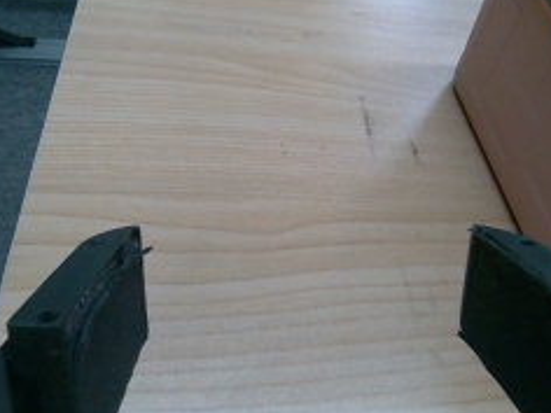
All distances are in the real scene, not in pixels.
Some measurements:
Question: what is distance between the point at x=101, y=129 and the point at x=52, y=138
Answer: about 0.8in

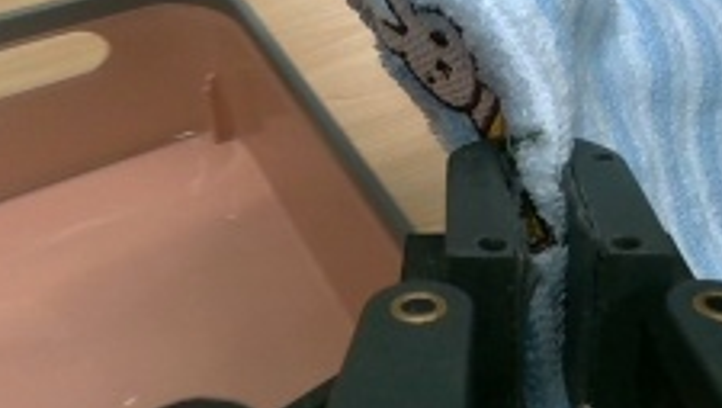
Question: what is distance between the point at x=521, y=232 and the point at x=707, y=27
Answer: about 4.0in

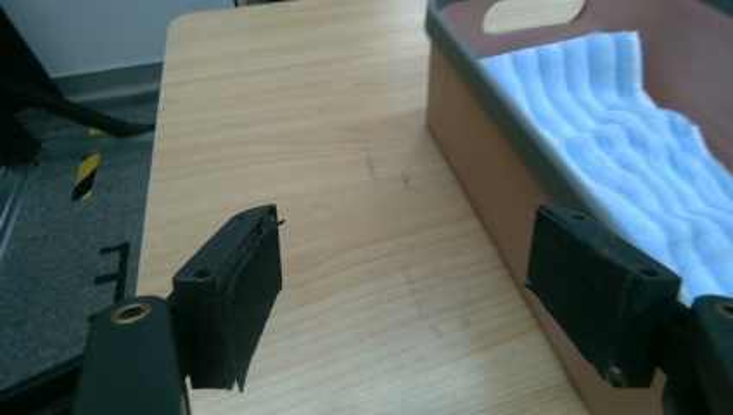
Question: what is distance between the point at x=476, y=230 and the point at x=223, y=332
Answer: about 7.3in

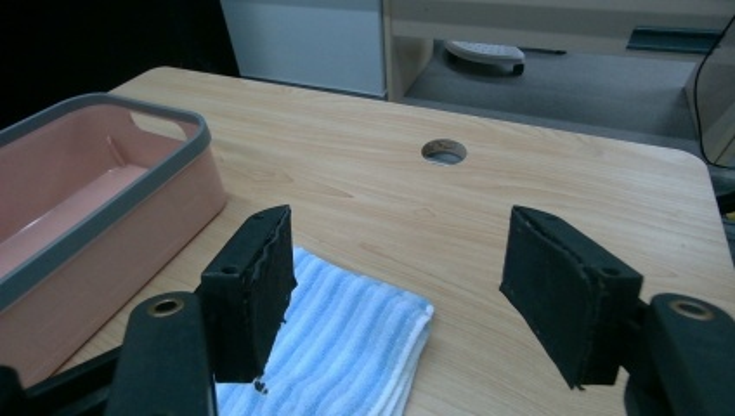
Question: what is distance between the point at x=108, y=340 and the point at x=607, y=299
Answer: about 12.9in

